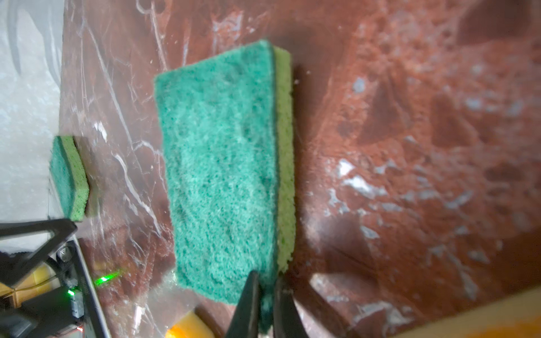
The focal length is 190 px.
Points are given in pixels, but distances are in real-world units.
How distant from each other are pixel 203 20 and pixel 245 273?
0.143m

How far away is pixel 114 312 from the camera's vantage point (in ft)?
0.834

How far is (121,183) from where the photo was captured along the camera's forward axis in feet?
0.696

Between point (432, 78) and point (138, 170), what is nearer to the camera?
point (432, 78)

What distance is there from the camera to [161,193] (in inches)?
6.46

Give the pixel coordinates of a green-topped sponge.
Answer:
(219, 163)

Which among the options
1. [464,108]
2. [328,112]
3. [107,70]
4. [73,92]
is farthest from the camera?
[73,92]

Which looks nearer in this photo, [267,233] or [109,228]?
[267,233]

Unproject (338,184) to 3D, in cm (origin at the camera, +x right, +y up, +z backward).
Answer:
(3.2, -0.5, -8.0)

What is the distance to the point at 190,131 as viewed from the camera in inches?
3.98

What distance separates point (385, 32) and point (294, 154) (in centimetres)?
5.4

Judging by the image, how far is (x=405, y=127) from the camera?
6.6 cm

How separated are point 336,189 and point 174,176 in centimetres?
8.8

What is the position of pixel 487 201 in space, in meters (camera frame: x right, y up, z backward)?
(0.067, -0.009, -0.056)

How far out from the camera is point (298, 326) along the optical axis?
0.202 ft

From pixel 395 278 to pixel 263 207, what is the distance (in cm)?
5.5

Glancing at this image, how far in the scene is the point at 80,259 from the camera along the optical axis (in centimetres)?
32.9

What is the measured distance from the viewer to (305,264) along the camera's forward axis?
0.091 m
